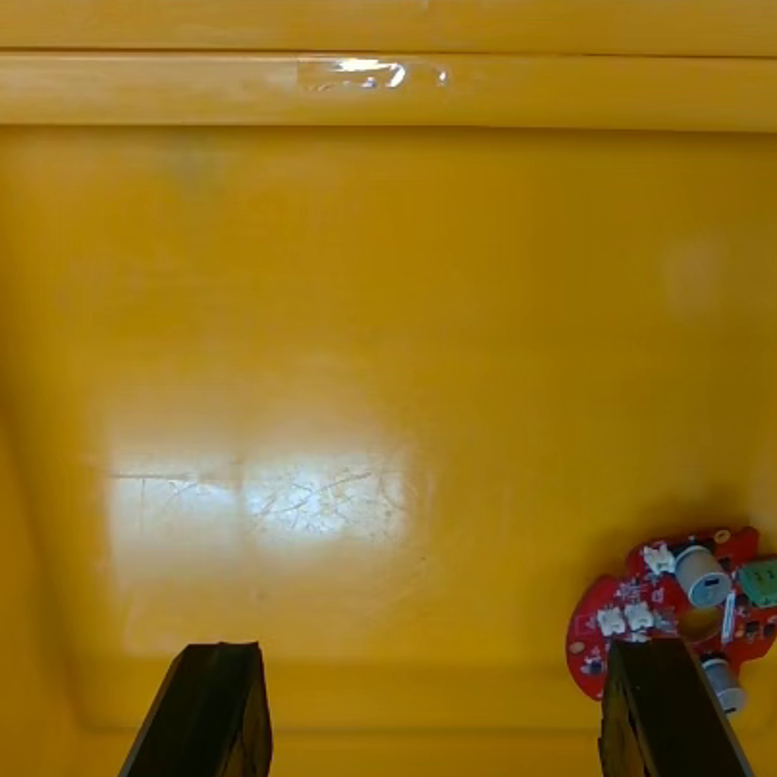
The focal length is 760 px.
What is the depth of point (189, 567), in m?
0.290
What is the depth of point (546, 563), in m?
0.290
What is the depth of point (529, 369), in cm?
25.7
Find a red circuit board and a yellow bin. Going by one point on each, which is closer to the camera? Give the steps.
Red circuit board: pixel (743, 631), depth ≈ 29.7 cm
Yellow bin: pixel (328, 284), depth ≈ 24.5 cm
Depths: 24.5 < 29.7
Closer: yellow bin
